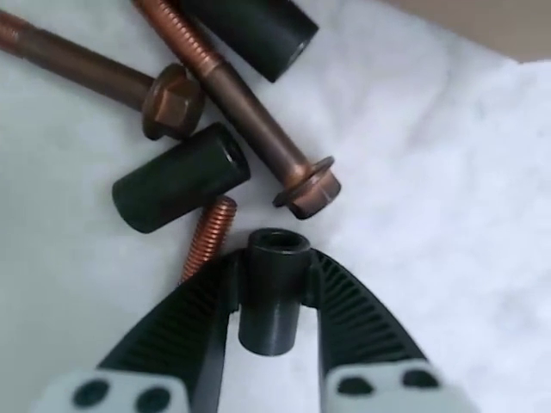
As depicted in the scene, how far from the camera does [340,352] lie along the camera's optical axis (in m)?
0.084

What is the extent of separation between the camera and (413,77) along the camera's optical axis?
104mm

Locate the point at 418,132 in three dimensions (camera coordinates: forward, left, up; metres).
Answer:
(0.109, -0.038, 0.021)

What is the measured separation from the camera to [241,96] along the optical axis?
9.5 centimetres

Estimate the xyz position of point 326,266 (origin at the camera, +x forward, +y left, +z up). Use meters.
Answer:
(0.115, -0.013, -0.018)

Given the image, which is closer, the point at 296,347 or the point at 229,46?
the point at 229,46

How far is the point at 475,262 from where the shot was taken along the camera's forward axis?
4.74 inches

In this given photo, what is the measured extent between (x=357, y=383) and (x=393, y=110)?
0.232 feet

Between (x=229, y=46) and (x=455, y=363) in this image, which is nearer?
(x=229, y=46)

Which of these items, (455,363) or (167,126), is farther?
(455,363)

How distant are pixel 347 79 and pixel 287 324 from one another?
0.072m

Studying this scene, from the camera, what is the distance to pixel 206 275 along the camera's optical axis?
10.9cm

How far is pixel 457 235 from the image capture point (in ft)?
0.386

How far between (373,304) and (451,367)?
0.056 meters

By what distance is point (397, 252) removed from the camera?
0.120 meters

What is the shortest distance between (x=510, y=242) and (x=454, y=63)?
56 millimetres

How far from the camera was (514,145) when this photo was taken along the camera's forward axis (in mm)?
109

